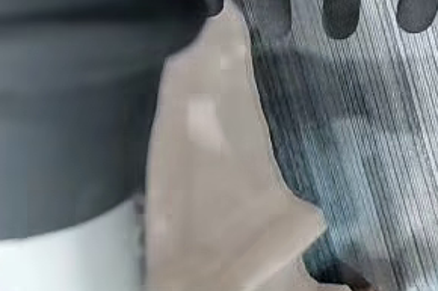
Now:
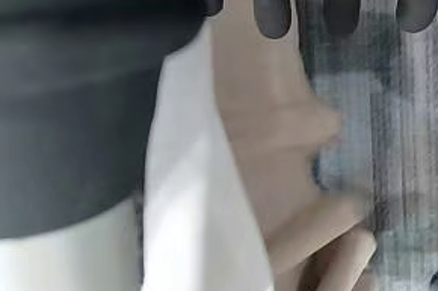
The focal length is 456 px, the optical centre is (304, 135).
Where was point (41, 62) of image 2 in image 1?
on the gripper
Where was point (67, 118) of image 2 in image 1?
on the gripper
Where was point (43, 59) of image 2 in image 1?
on the gripper
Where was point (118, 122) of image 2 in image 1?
on the gripper
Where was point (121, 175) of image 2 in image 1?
on the gripper
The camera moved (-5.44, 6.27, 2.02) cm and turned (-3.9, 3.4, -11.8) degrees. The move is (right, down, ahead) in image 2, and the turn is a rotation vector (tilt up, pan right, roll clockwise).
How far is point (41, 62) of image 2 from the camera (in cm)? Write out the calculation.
Match in image 1: it moves with the camera, so can't triangulate
Estimated depth: about 4.8 cm
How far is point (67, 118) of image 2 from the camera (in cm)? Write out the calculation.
Match in image 1: it moves with the camera, so can't triangulate
Estimated depth: about 5.3 cm
